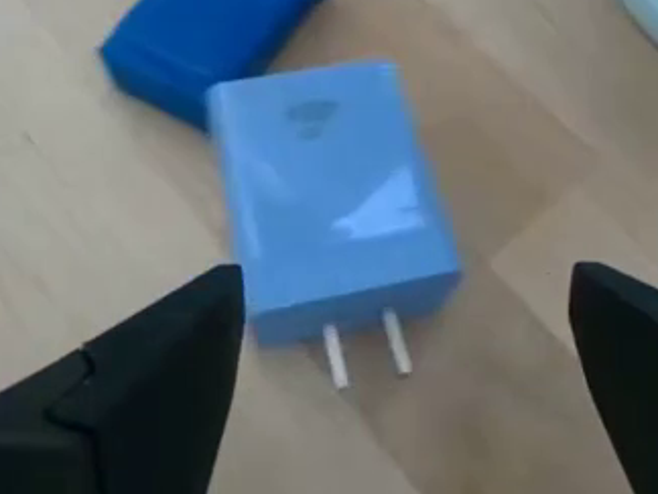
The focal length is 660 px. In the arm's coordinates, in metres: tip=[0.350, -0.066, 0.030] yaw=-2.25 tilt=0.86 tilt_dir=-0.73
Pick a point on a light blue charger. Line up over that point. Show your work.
Light blue charger: pixel (323, 206)
Spot straight below the gripper: (390, 353)
Gap right in the picture: about -0.015 m
Gap up in the picture: about 0.025 m
Picture right, in the arm's axes = (cos(yaw), sin(yaw)) = (cos(-2.25), sin(-2.25)) = (-0.628, -0.778)
Picture up, in the arm's axes = (-sin(yaw), cos(yaw)) = (0.778, -0.628)
Move = gap right * picture right + gap up * picture up = -0.015 * (-0.628, -0.778) + 0.025 * (0.778, -0.628) = (0.029, -0.004) m
Target = tip + move = (0.350, -0.066) + (0.029, -0.004) = (0.379, -0.070) m
Length of the move = sqrt(0.029^2 + (-0.004)^2) = 0.029 m
Lined up already (within 0.02 m)? 0.029 >= 0.02, so no
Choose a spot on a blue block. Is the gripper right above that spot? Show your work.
Blue block: pixel (214, 3)
Spot straight below the gripper: (390, 353)
Gap right in the picture: about -0.045 m
Gap up in the picture: about 0.088 m
Picture right, in the arm's axes = (cos(yaw), sin(yaw)) = (cos(-2.25), sin(-2.25)) = (-0.628, -0.778)
Picture up, in the arm's axes = (-sin(yaw), cos(yaw)) = (0.778, -0.628)
Move = gap right * picture right + gap up * picture up = -0.045 * (-0.628, -0.778) + 0.088 * (0.778, -0.628) = (0.097, -0.020) m
Target = tip + move = (0.350, -0.066) + (0.097, -0.020) = (0.447, -0.086) m
Length of the move = sqrt(0.097^2 + (-0.020)^2) = 0.099 m
Lined up (within 0.02 m)? 0.099 >= 0.02, so no
